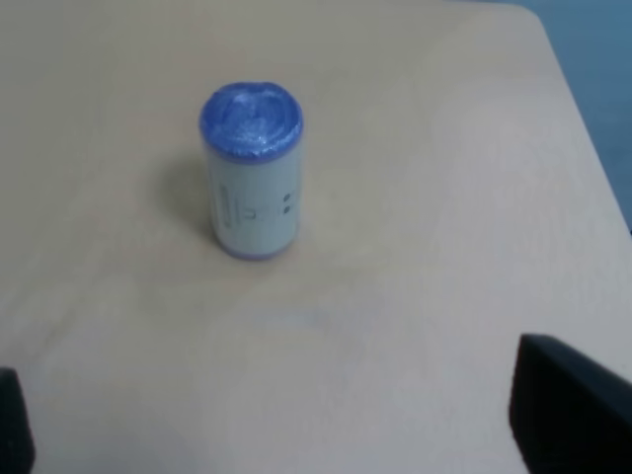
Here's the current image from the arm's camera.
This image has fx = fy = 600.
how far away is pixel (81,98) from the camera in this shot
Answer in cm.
50.4 centimetres or so.

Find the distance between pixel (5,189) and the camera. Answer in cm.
It's about 44.9 centimetres away.

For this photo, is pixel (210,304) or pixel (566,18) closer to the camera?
Pixel (210,304) is in front.

